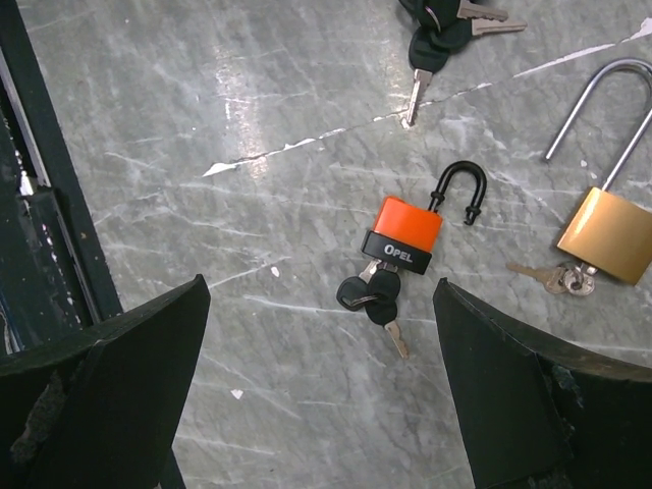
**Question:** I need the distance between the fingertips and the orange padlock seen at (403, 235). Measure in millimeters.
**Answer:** That's about 129 mm.

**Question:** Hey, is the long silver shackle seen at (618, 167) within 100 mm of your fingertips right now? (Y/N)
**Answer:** N

